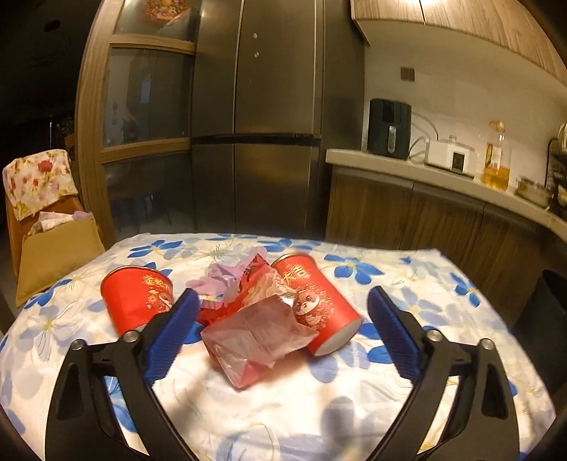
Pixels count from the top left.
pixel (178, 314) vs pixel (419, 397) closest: pixel (419, 397)
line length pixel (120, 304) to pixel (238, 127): 84 cm
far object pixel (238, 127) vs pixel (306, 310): pixel (238, 127)
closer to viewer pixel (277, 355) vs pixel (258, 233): pixel (277, 355)
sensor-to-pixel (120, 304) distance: 14 cm
